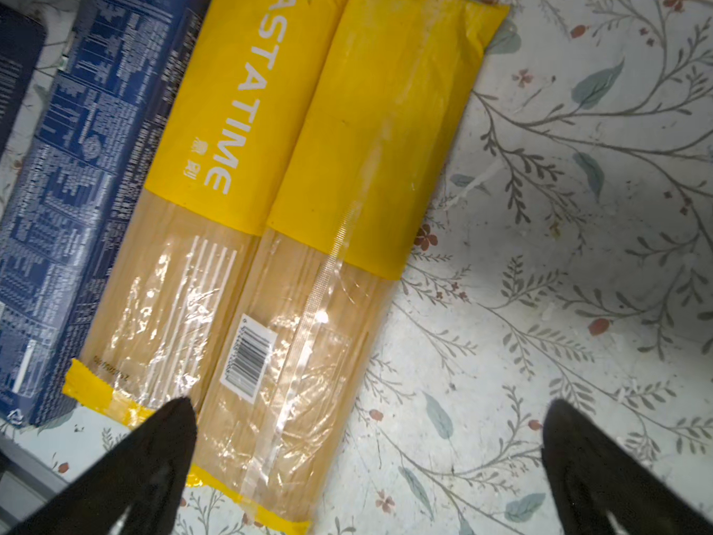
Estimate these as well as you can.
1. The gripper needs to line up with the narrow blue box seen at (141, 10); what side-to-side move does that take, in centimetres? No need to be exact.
Left: 13 cm.
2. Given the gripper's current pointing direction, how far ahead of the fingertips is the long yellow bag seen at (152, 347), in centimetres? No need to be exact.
9 cm.
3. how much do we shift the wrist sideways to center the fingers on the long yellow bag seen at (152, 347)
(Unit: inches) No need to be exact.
Left: 5 in.
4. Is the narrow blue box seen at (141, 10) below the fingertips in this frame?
No.
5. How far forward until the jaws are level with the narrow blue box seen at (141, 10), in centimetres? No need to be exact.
17 cm.
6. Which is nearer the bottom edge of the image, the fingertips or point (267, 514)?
Point (267, 514).
